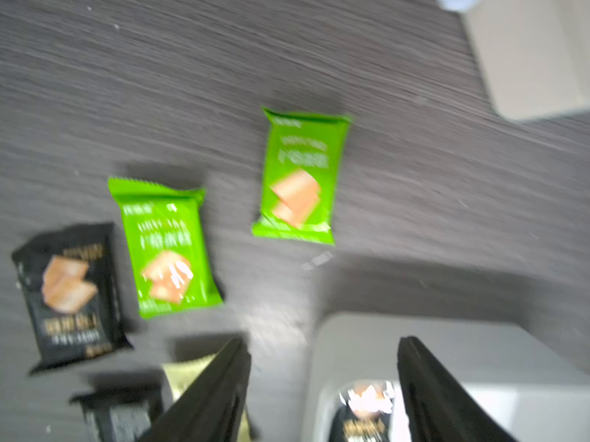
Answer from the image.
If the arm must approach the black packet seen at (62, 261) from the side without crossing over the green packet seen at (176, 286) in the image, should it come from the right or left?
left
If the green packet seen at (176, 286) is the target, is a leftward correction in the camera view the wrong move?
no
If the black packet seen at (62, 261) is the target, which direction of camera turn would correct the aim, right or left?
left
